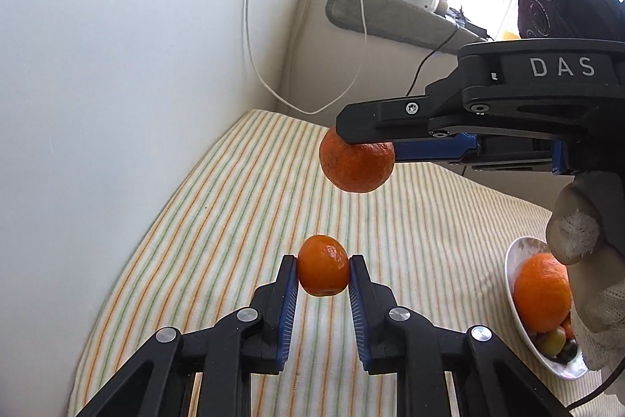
If the photo were rotated 90 degrees clockwise, which would be further right: the bigger orange located at (357,167) or the small orange located at (323,272)?
the bigger orange
A card covers exactly one half of the image, left or right. Which half must it be if the part of the striped cloth located at (205,218) is showing?
right
